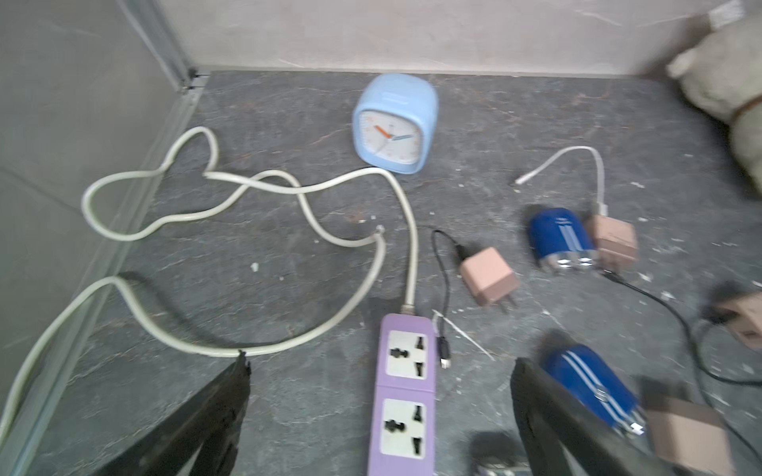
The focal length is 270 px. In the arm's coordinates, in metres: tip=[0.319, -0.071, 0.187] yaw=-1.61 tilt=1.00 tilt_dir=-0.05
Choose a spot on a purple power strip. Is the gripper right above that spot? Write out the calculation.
Purple power strip: pixel (406, 395)
Going straight down, the gripper lands at: (377, 386)
Error right in the image ≈ 0.024 m
Error up in the image ≈ -0.006 m
Image right, in the arm's axes = (cos(yaw), sin(yaw)) = (cos(-1.61), sin(-1.61)) = (-0.039, -0.999)
Image up, in the arm's axes = (-sin(yaw), cos(yaw)) = (0.999, -0.039)
Move = error right · image right + error up · image up = 0.024 · (-0.039, -0.999) + (-0.006) · (0.999, -0.039) = (-0.007, -0.024) m
New position = tip + move = (0.319, -0.071) + (-0.007, -0.024) = (0.312, -0.095) m
Length of the move = √((-0.007)² + (-0.024)²) = 0.025 m
Lined up (within 0.02 m)? 0.025 ≥ 0.02, so no
